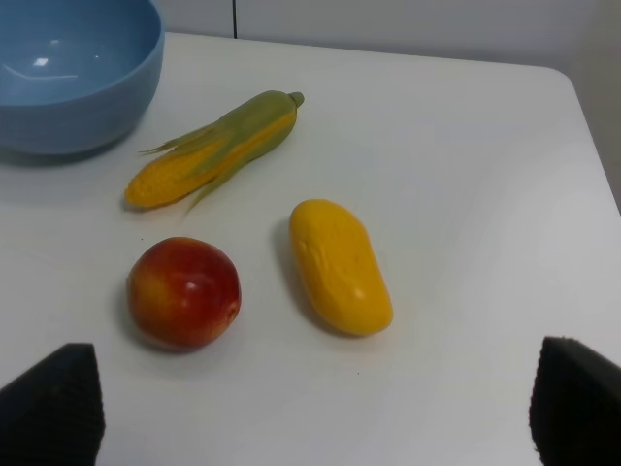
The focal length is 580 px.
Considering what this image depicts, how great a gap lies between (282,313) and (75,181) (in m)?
0.231

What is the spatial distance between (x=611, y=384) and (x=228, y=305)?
1.055 feet

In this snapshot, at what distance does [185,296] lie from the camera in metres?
0.382

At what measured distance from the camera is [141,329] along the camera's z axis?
39.9 centimetres

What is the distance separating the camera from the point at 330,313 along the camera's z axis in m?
0.423

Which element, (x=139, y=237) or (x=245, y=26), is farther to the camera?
(x=245, y=26)

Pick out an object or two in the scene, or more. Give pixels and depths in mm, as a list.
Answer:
- bowl (72, 82): 592 mm
- mango (341, 267): 423 mm
- pomegranate (183, 291): 382 mm

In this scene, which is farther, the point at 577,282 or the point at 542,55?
the point at 542,55

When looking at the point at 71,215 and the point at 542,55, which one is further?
the point at 542,55

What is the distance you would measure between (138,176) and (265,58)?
253mm

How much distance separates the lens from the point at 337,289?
417mm

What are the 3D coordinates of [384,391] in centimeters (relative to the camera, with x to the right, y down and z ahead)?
(5.5, 11.0, 41.8)

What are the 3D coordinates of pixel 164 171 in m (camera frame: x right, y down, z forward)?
(-0.120, -0.055, 0.492)

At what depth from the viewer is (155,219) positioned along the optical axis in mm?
506

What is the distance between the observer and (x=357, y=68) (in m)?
0.672

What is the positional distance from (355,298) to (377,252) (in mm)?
93

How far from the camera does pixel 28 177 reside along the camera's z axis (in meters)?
0.528

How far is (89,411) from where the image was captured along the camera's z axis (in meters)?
0.108
